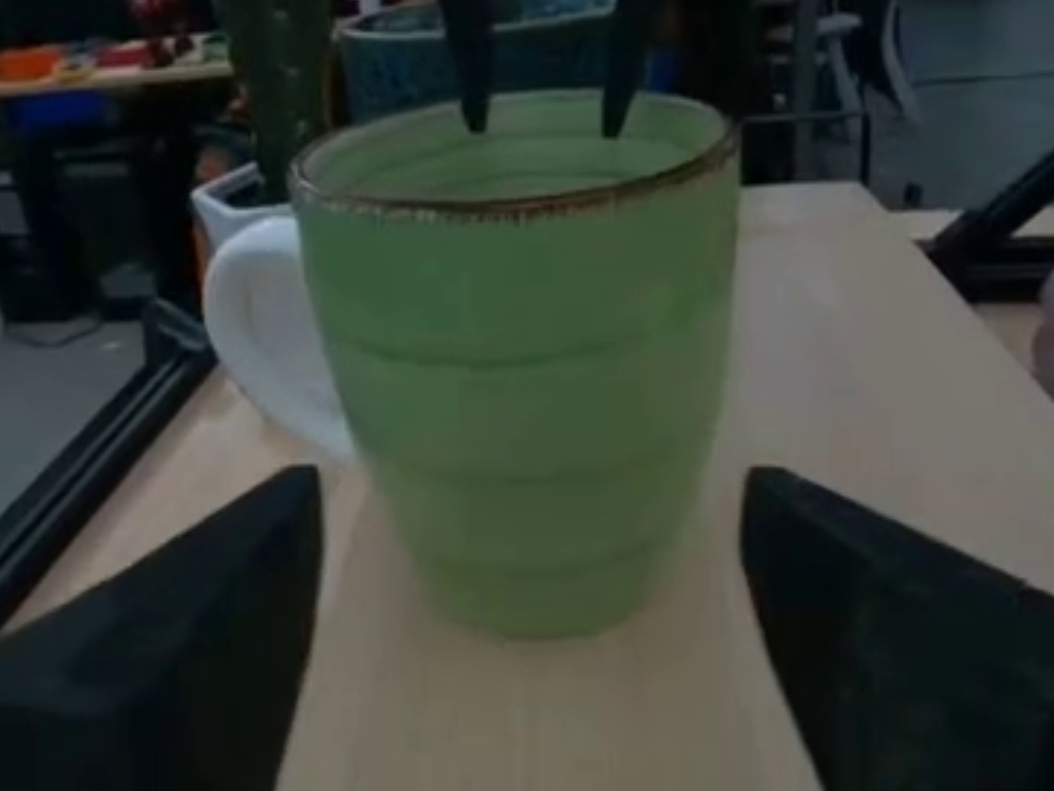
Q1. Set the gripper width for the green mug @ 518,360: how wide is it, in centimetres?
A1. 8.0 centimetres.

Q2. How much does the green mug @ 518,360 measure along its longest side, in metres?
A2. 0.121 metres.

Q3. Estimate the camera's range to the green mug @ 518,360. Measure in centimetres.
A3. 16.5 centimetres.

